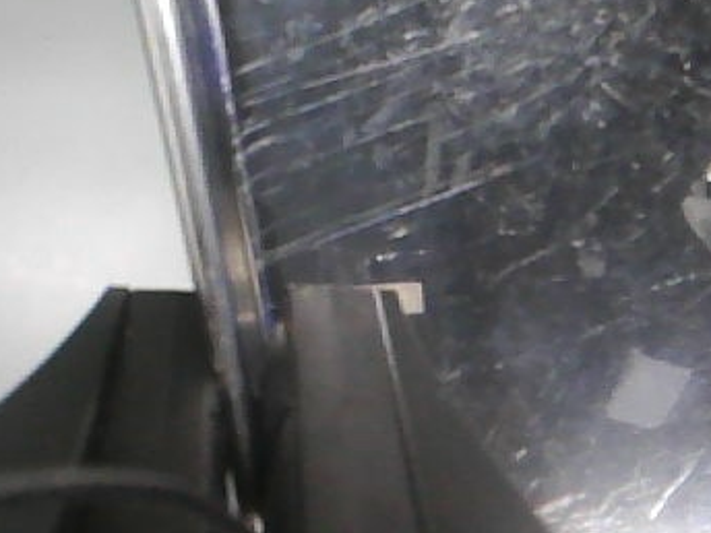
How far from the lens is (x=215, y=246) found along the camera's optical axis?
0.108 m

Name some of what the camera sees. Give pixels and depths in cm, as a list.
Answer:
- scratched silver tray (523,63): 14.0 cm

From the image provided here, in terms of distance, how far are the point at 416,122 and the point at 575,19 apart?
25mm

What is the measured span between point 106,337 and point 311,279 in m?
0.062

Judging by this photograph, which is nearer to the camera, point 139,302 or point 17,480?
point 17,480

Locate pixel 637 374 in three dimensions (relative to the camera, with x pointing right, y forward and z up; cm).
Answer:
(4.2, 16.4, -1.6)

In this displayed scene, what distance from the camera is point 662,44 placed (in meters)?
0.143

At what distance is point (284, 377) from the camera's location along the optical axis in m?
0.105

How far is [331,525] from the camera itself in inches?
3.30

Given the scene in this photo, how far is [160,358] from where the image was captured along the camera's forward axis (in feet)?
0.332

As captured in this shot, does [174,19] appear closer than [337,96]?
Yes

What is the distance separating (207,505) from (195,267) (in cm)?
3.5

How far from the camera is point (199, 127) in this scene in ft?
0.338

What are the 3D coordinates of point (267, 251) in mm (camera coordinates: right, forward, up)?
(-13, 154, 2)

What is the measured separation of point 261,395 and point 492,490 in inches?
1.11

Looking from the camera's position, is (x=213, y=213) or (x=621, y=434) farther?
(x=621, y=434)

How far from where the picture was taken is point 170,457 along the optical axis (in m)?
0.088

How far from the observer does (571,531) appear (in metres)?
0.177
